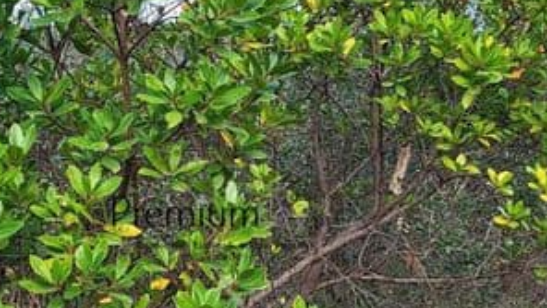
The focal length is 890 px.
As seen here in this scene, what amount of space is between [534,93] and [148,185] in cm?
120

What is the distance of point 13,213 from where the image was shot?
5.97 ft

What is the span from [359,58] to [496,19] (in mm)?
472

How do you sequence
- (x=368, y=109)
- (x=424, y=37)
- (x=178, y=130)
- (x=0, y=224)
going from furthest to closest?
(x=368, y=109) > (x=424, y=37) > (x=178, y=130) > (x=0, y=224)

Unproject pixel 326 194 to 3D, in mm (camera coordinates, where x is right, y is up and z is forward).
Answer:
(174, -137, 3000)

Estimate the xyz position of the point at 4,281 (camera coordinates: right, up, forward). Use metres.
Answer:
(-0.61, -0.29, 1.97)

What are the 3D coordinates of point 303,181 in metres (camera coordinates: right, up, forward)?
(0.12, -0.11, 3.66)

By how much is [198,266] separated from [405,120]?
1.12 m

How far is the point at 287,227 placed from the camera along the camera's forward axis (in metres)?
3.53

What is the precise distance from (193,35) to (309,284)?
1.05m

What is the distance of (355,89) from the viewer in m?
3.49

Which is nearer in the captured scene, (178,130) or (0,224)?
(0,224)

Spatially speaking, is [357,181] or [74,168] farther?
[357,181]

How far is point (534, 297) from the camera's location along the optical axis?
5.50 m

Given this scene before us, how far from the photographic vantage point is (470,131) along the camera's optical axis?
2.69 metres

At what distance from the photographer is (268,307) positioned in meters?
3.14

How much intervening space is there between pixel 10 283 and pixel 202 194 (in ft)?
1.92

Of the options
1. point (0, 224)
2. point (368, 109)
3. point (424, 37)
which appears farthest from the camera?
point (368, 109)

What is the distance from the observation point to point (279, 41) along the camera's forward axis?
8.09 ft

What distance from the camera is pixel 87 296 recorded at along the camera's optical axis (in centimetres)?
188

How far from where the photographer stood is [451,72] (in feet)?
8.94

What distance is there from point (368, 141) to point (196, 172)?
3.85 ft

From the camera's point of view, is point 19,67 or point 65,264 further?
point 19,67
